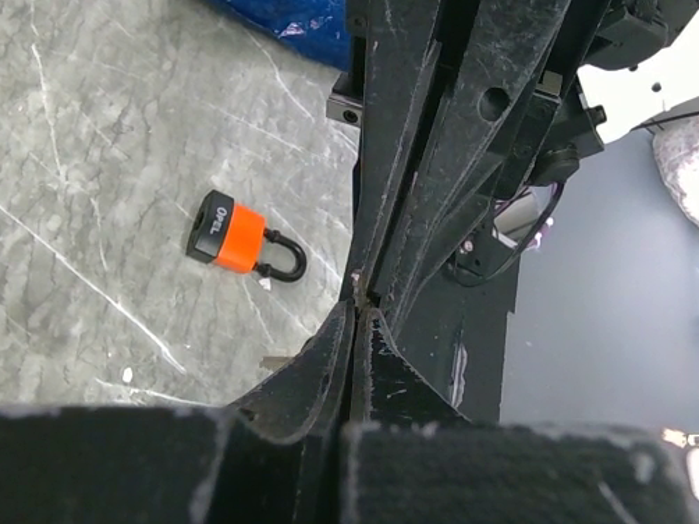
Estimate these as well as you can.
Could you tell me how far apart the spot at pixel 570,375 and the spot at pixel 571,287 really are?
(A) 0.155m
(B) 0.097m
B
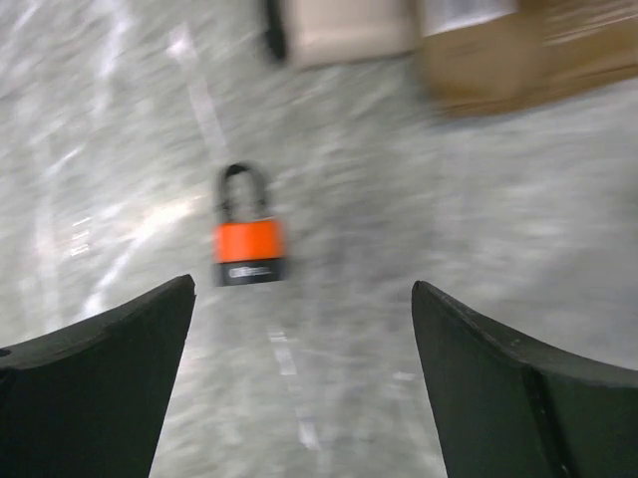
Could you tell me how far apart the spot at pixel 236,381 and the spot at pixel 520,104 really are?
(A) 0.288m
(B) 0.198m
A
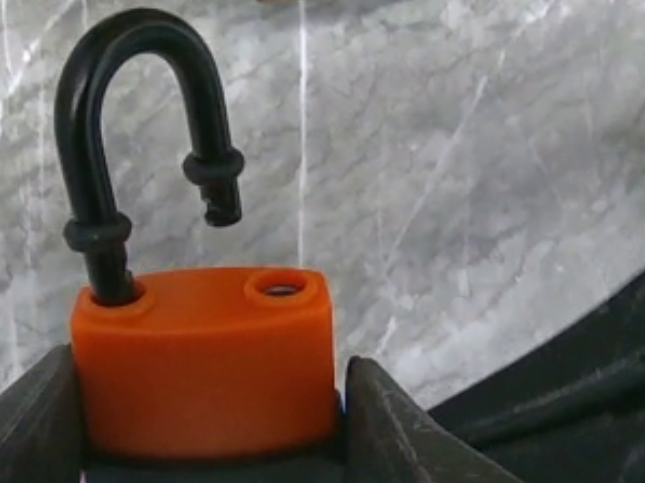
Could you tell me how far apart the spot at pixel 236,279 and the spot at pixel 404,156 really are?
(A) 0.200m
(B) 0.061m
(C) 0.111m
A
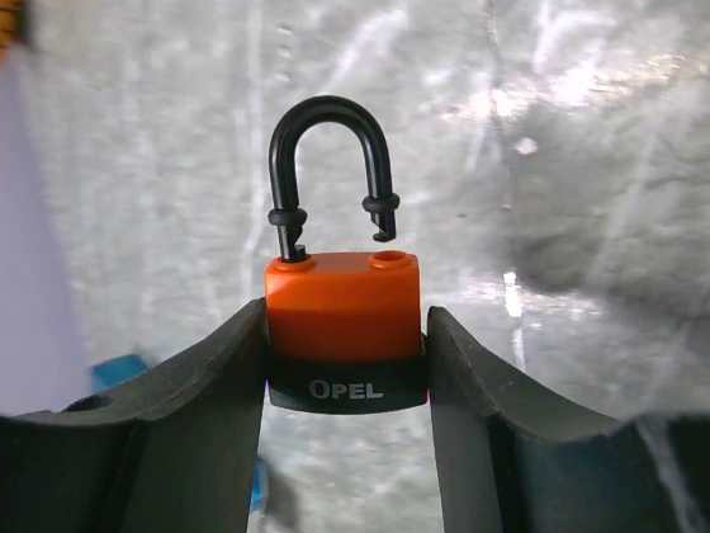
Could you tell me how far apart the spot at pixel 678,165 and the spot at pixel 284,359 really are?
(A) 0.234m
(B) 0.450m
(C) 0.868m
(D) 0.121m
D
